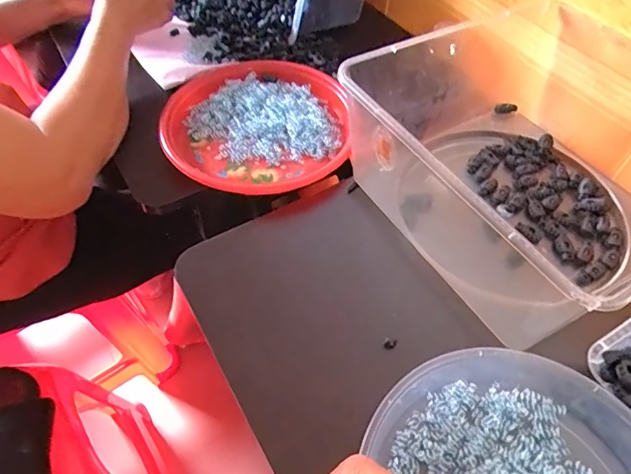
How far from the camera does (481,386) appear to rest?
0.380m

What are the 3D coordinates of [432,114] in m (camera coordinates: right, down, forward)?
(0.139, -0.146, 0.534)

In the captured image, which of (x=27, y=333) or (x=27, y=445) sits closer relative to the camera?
(x=27, y=445)

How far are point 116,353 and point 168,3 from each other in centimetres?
89.1

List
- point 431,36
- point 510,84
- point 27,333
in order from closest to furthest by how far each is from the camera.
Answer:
point 431,36 < point 510,84 < point 27,333

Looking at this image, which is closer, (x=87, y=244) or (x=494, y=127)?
(x=494, y=127)

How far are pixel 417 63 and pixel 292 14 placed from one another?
0.901 ft

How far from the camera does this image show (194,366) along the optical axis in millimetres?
1192

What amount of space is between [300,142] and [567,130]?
13.54 inches

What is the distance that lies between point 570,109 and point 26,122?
62.0 cm

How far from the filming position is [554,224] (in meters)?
0.489

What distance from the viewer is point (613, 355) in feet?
1.250

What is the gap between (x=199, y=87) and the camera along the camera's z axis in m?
0.604

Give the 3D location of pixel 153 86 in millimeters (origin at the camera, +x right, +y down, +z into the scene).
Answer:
(-234, -217, 649)

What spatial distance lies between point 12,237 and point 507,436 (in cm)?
61.6

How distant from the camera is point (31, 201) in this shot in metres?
0.469

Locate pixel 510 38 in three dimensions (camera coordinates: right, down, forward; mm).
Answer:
(239, -243, 550)

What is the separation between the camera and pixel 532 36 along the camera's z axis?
0.542m

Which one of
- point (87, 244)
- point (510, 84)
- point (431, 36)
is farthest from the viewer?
point (87, 244)

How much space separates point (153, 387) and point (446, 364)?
0.916 metres

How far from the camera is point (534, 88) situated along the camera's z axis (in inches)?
22.80

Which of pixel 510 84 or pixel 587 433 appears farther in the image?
pixel 510 84

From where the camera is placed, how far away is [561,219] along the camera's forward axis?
494 millimetres
